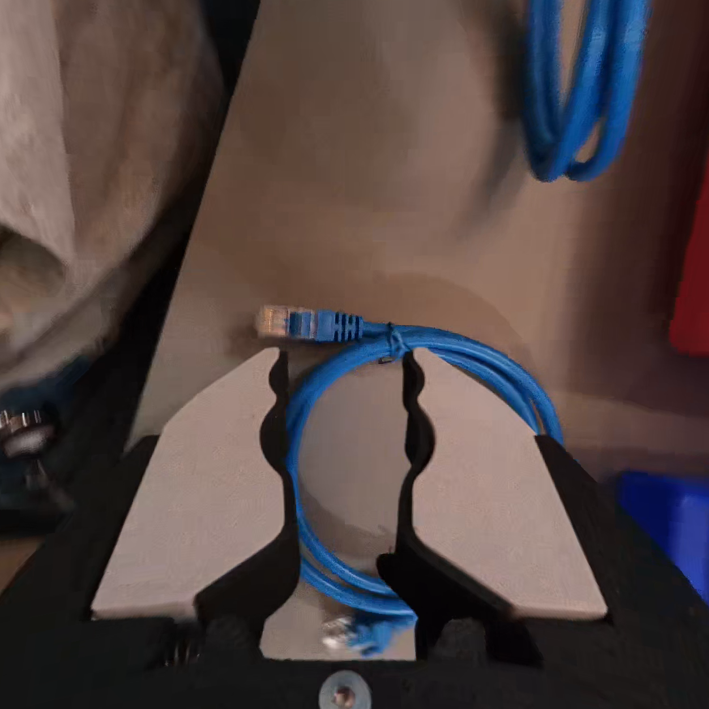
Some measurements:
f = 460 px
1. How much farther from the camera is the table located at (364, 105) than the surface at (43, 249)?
The depth gap between the surface at (43, 249) and the farther table located at (364, 105) is 48mm.
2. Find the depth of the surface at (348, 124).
The camera is separated from the surface at (348, 124) by 188mm.
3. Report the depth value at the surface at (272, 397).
The surface at (272, 397) sits 103mm from the camera.
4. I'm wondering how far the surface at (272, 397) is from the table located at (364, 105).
In the real scene, the table located at (364, 105) and the surface at (272, 397) are separated by 140mm, point to point.
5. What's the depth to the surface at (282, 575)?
The surface at (282, 575) lies at roughly 71mm from the camera.
